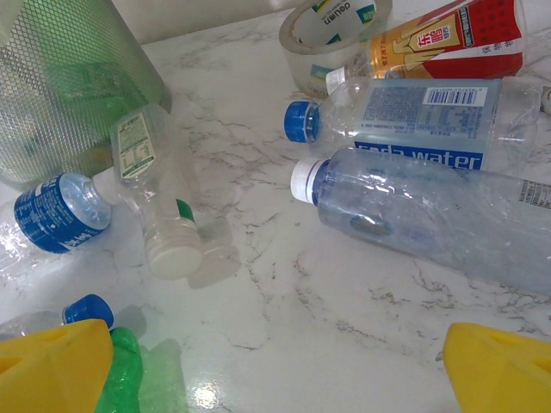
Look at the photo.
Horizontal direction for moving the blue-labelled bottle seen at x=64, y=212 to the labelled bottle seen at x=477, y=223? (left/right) right
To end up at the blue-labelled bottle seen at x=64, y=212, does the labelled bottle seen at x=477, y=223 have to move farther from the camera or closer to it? farther
